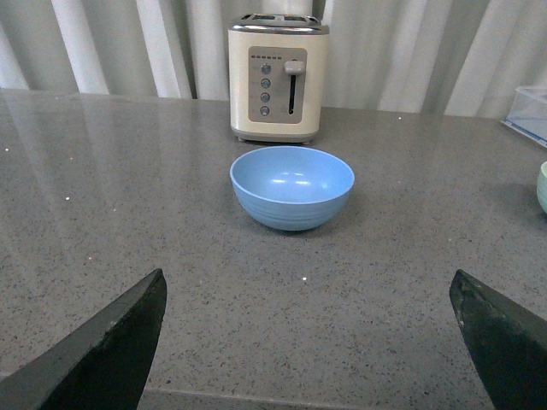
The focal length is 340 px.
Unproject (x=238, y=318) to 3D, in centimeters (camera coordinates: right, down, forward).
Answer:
(-2.7, 8.6, 27.2)

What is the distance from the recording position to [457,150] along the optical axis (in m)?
0.597

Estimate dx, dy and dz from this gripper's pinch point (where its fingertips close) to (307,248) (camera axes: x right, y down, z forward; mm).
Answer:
(26, 18, 249)

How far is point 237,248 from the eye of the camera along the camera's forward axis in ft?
1.130

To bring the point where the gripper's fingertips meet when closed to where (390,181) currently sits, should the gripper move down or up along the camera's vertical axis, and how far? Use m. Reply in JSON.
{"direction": "up", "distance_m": 0.062}

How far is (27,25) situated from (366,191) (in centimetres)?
82.3

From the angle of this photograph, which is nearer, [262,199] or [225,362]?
[225,362]

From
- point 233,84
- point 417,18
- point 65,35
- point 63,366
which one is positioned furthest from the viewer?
point 65,35

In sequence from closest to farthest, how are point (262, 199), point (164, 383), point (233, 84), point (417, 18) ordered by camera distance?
point (164, 383) < point (262, 199) < point (233, 84) < point (417, 18)

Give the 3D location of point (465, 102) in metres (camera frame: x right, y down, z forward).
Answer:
(0.425, -0.237, 0.747)

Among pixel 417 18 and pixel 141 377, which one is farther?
pixel 417 18

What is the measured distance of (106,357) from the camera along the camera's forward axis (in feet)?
0.230

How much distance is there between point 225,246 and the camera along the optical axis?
1.140 feet

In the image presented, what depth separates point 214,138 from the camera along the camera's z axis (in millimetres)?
599

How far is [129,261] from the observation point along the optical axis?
0.322 metres

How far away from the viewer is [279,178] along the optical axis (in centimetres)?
43.9

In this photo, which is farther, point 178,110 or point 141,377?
point 178,110

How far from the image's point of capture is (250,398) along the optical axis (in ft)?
0.716

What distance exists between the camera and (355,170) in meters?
0.511

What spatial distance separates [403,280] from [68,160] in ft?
1.600

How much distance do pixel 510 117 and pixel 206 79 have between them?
2.198ft

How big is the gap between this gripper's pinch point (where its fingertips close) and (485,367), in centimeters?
5.1

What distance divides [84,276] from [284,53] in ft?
1.267

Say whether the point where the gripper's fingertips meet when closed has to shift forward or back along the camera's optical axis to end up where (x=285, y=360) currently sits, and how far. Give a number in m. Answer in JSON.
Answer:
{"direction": "forward", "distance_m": 0.140}

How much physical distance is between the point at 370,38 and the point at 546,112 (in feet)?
1.200

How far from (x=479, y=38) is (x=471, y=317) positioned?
2.534 ft

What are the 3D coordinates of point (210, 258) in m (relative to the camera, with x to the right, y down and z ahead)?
(-0.060, 0.047, 0.329)
